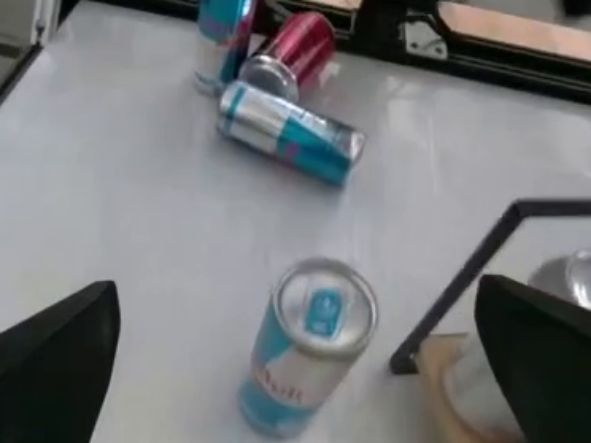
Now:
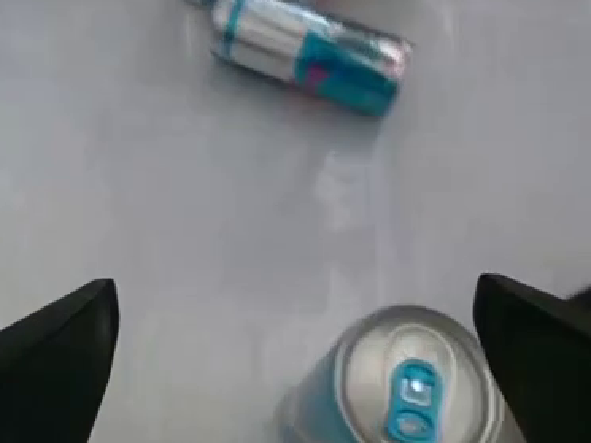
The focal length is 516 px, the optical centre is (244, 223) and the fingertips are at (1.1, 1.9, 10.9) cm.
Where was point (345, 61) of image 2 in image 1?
[313, 140]
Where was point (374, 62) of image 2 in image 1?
[335, 143]
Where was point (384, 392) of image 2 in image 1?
[306, 308]
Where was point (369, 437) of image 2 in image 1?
[296, 334]
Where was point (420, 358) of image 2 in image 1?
[329, 291]
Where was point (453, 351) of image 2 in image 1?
[349, 288]
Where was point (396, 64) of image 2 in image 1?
[351, 145]
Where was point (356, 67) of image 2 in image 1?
[321, 145]
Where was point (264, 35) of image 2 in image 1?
[256, 117]
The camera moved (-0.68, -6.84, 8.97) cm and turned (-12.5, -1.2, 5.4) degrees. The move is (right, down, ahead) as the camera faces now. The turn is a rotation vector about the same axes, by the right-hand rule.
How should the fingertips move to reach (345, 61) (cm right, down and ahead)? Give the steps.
Match in image 1: (313, 140)
Lens distortion: small
Corrected for the turn = (313, 140) rotated by (12.5, 1.2, -5.4) degrees = (315, 11)
Shift in y = 11 − 61 = -50 px
Pixels from centre = 11 − 223 = -212 px
Depth = (focal length × move down − pixels from centre × move ahead) / shift = (516 × (-6.84) − (-212) × 8.97) / (-50) = (-3529.44 − (-1901.64)) / (-50) = -1627.8 / (-50) = 32.6 cm
Right of the camera = (x − centre x) × depth / focal length = (345 − 244) × 32.6 / 516 = 6.4 cm
Down from the camera = (y − centre y) × depth / focal length = (61 − 223) × 32.6 / 516 = -10.2 cm
From the fingertips = (right, down, depth) − fingertips = (6.4, -10.2, 32.6) − (1.1, 1.9, 10.9) = (5.3, -12.1, 21.7) cm
Between the fingers? no
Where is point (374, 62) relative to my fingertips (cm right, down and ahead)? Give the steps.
Match in image 1: (335, 143)
Lens distortion: small
Corrected for the turn = (335, 143) rotated by (12.5, 1.2, -5.4) degrees = (338, 12)
Shift in y = 12 − 62 = -50 px
Pixels from centre = 12 − 223 = -211 px
Depth = (focal length × move down − pixels from centre × move ahead) / shift = (516 × (-6.84) − (-211) × 8.97) / (-50) = (-3529.44 − (-1892.67)) / (-50) = -1636.77 / (-50) = 32.7 cm
Right of the camera = (x − centre x) × depth / focal length = (374 − 244) × 32.7 / 516 = 8.2 cm
Down from the camera = (y − centre y) × depth / focal length = (62 − 223) × 32.7 / 516 = -10.2 cm
From the fingertips = (right, down, depth) − fingertips = (8.2, -10.2, 32.7) − (1.1, 1.9, 10.9) = (7.1, -12.1, 21.8) cm
Between the fingers? no
